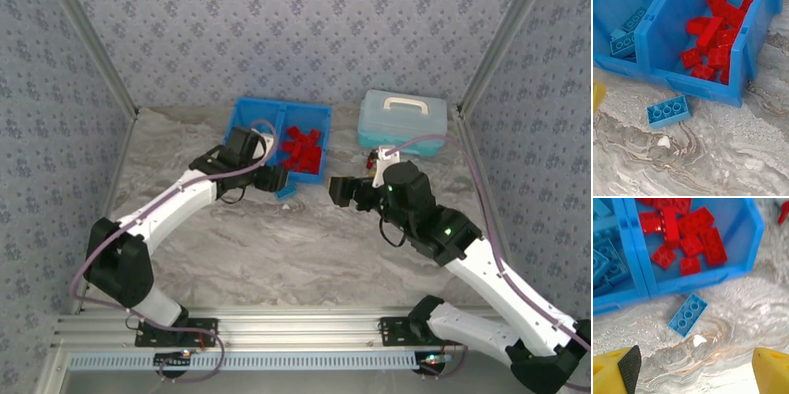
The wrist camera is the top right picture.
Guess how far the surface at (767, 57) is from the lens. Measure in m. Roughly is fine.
0.46 meters or so.
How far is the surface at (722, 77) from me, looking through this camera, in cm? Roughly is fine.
The surface at (722, 77) sits about 44 centimeters away.
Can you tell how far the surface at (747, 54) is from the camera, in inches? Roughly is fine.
Roughly 15 inches from the viewpoint.
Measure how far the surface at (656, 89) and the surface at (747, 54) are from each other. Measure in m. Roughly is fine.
Somewhere around 0.18 meters.
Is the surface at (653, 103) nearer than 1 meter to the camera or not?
yes
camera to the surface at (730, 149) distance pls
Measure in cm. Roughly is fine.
I'd estimate 40 centimeters.
